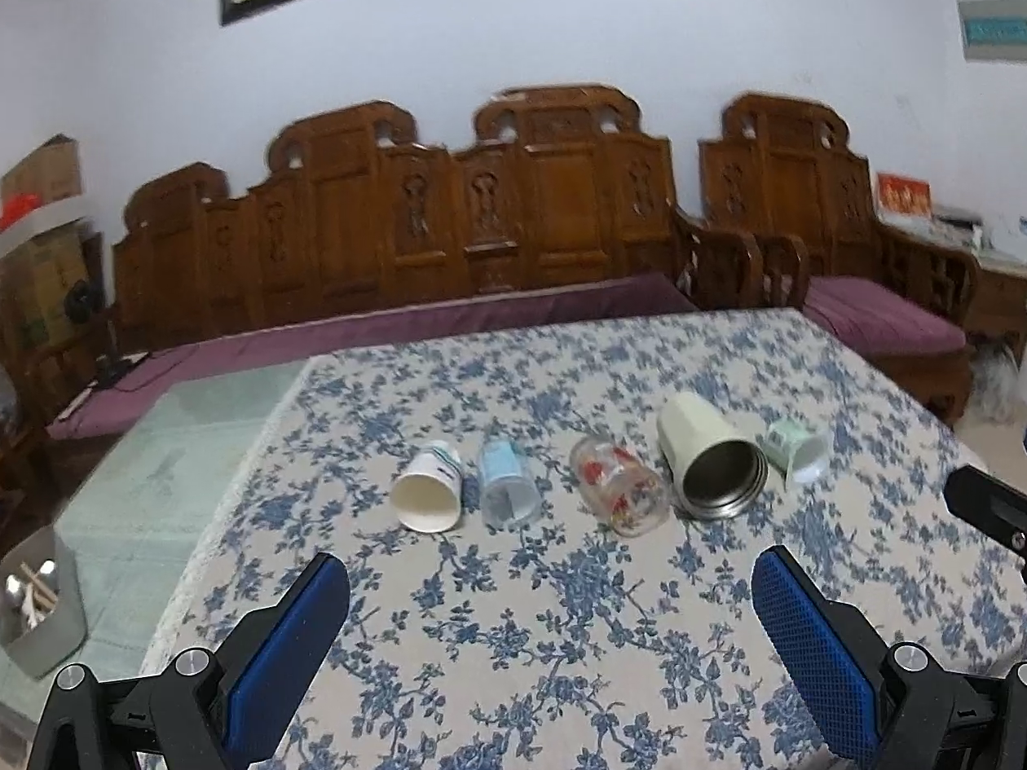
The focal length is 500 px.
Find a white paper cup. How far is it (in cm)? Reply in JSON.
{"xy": [428, 490], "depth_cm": 46.4}
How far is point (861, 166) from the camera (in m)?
1.430
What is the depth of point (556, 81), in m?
1.327
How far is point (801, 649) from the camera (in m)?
0.085
